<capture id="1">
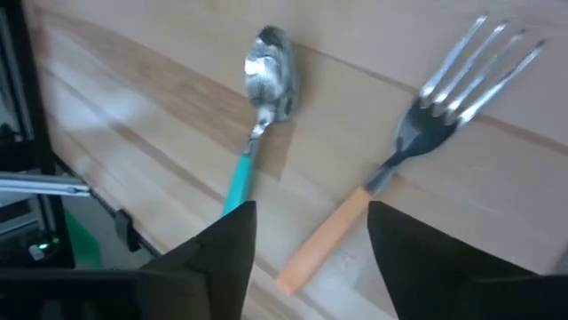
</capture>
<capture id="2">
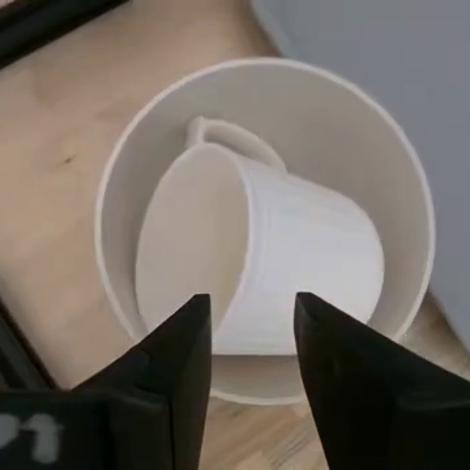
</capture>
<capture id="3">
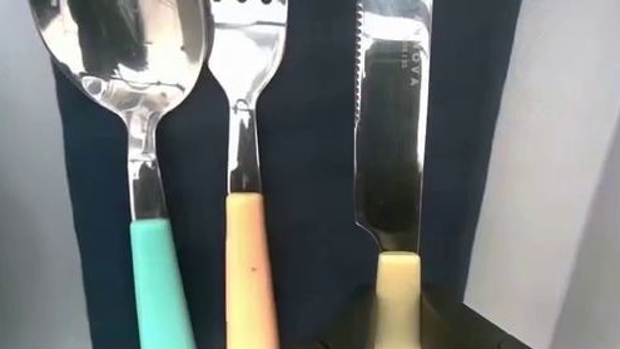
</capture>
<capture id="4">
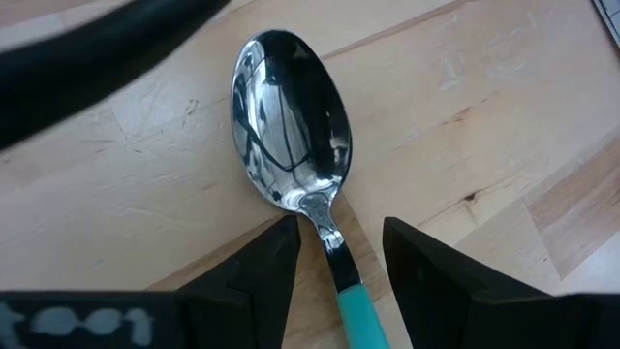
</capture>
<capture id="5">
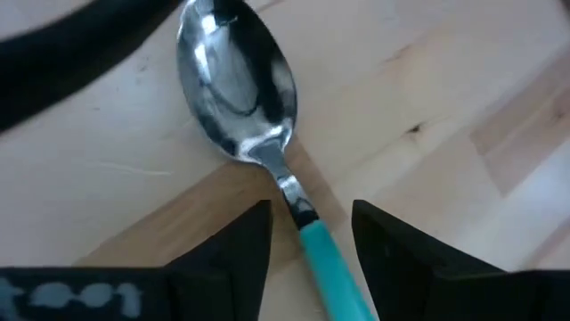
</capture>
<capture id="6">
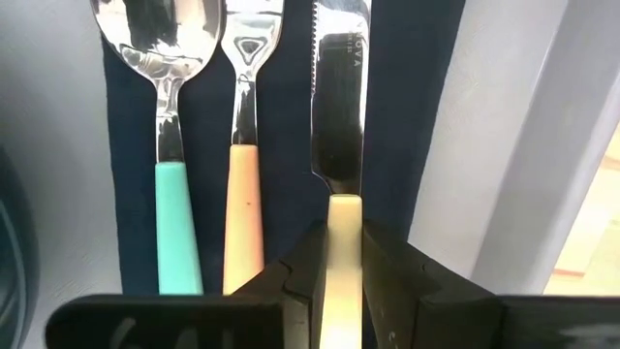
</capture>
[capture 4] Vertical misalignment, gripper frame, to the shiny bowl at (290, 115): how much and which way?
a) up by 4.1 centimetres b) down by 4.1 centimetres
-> a)
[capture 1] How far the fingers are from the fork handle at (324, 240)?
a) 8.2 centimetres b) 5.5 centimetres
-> a)
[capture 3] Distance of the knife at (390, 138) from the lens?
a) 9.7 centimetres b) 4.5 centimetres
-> a)
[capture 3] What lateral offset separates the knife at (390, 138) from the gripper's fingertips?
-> Left by 0.2 centimetres.
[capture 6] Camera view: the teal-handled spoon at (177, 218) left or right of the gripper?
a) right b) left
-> b)
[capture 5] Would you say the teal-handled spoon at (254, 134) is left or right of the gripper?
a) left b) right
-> a)
